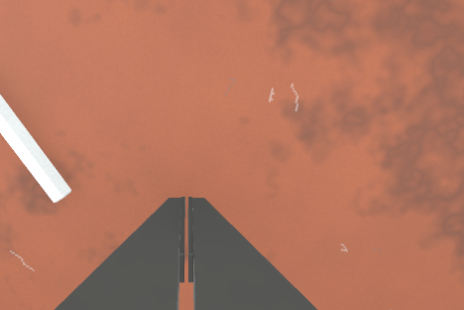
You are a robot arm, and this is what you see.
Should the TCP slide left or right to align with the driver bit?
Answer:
Left!
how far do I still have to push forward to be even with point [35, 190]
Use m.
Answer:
0.007 m or so.
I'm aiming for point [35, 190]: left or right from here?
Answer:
From what I can see, left.
